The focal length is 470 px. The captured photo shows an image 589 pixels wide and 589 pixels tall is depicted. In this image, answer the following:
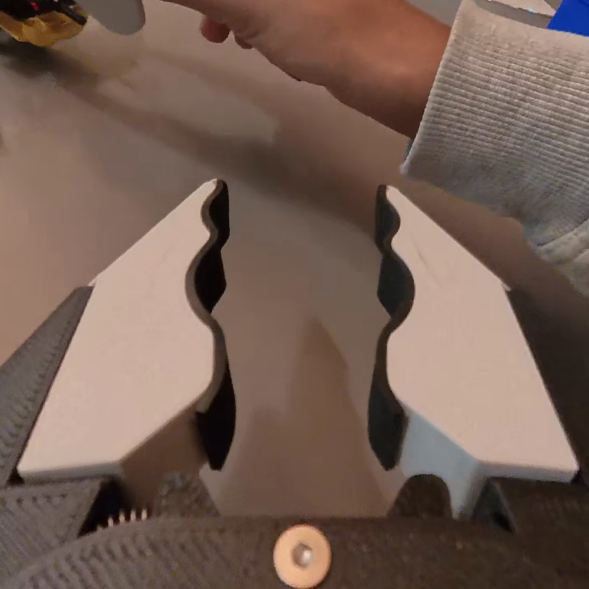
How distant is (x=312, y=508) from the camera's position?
171mm

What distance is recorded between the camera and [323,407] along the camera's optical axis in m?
0.19

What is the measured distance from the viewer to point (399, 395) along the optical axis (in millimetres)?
74

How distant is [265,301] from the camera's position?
8.28 inches

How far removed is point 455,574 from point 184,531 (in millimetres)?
29

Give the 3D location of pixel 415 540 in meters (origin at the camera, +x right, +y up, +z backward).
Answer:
(0.013, -0.026, -0.055)

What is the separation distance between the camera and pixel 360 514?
0.574 feet

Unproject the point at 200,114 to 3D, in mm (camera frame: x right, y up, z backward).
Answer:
(-54, 106, -267)

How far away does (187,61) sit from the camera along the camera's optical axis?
0.953 ft

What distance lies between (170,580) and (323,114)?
293mm

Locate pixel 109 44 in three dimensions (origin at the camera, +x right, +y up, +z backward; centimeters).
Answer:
(-11.3, 15.5, -27.8)

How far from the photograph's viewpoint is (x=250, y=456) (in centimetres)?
17.4

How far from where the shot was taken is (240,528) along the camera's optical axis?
0.186 ft

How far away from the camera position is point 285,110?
0.29m
